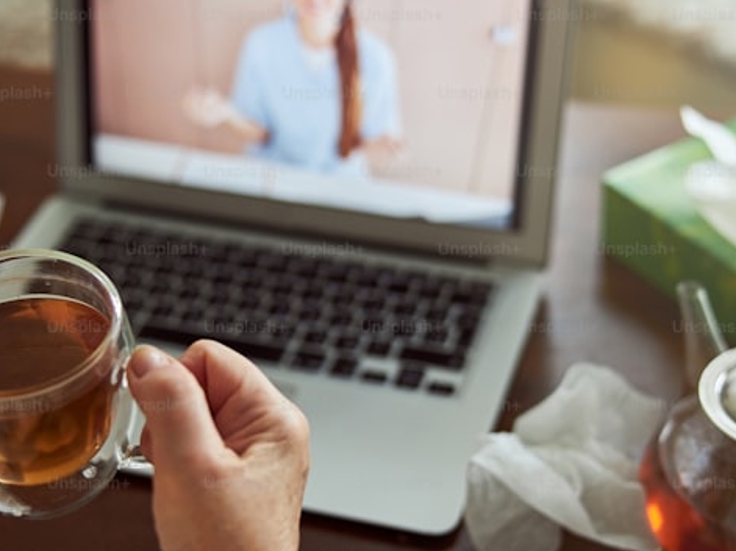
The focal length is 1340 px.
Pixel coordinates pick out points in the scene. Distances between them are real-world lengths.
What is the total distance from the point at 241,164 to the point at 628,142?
0.40 meters

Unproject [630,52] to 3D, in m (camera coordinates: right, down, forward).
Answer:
(0.43, -0.37, 2.26)

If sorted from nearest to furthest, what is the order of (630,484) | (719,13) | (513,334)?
(630,484), (513,334), (719,13)

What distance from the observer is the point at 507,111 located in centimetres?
112

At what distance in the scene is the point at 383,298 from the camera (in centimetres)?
112

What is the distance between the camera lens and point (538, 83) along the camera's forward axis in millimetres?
1097

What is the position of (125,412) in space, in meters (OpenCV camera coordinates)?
(-0.14, 0.08, 0.76)

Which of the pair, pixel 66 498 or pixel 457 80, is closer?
pixel 66 498

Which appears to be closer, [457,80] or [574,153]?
[457,80]

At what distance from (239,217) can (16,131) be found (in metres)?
0.31

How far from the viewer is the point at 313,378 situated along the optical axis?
105cm

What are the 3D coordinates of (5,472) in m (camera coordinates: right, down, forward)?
(-0.20, 0.11, 0.74)

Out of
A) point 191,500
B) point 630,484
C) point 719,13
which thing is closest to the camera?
point 191,500

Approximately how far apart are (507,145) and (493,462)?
1.07ft

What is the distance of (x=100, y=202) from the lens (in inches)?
49.1

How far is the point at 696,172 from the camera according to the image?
1.14 meters

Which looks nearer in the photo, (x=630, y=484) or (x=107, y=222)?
(x=630, y=484)

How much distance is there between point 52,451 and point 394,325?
42cm

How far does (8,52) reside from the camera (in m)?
2.28

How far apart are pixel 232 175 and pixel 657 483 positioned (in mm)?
508

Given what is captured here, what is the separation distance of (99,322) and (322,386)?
13.7 inches

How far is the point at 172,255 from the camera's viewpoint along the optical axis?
46.2 inches

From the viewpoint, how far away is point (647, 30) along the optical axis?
218cm
